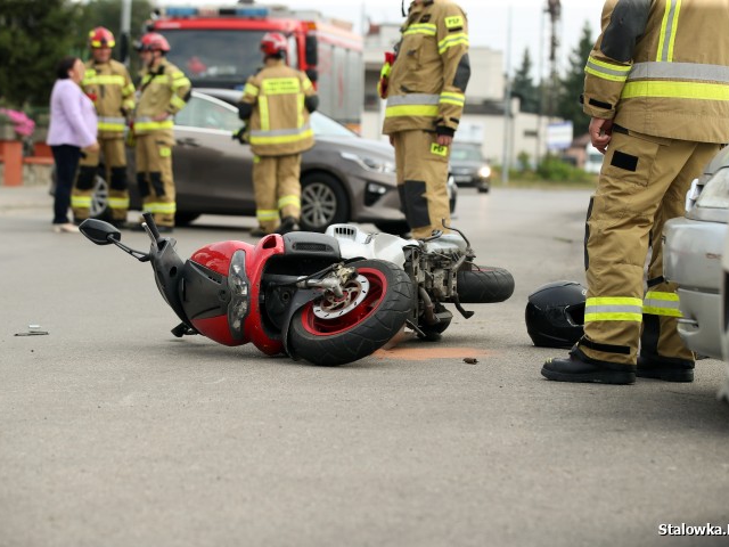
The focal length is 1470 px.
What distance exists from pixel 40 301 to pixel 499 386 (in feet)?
14.1

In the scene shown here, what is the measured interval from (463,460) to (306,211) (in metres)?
11.7

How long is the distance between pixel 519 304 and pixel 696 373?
314 centimetres

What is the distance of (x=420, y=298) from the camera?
23.1 feet

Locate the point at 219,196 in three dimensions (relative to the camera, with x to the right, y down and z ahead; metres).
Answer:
(-1.62, -0.86, 16.34)

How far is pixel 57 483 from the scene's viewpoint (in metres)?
4.16

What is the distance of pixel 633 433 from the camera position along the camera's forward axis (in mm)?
4932

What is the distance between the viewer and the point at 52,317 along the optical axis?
27.9 feet

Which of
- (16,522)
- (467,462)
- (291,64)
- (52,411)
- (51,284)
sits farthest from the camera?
(291,64)

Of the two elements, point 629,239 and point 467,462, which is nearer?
point 467,462

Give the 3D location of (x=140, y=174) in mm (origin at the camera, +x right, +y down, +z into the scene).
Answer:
(-2398, -1055, 15729)

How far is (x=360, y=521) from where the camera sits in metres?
3.81

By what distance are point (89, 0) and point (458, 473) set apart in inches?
1372

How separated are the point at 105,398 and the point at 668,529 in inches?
100

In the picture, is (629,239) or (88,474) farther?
(629,239)

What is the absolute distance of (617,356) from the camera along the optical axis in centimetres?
590

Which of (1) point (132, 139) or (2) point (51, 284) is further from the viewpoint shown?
(1) point (132, 139)

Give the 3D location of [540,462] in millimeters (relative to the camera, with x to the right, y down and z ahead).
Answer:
(537, 576, 4486)

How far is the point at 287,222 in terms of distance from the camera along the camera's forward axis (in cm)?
1458

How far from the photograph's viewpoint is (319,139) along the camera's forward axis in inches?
640

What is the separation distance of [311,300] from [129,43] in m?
15.2

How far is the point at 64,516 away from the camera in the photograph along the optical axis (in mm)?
3822

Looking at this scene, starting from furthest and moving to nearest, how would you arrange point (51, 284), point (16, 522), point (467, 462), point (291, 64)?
point (291, 64), point (51, 284), point (467, 462), point (16, 522)
